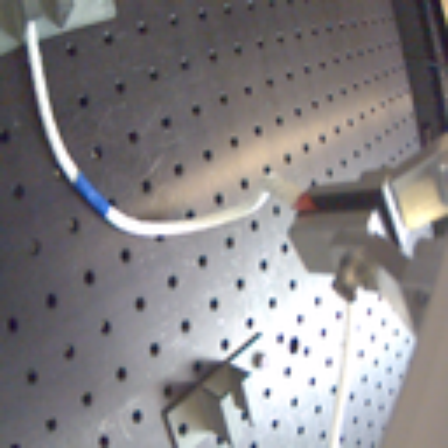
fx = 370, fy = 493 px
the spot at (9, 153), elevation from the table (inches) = 0.0
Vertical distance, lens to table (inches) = 8.3
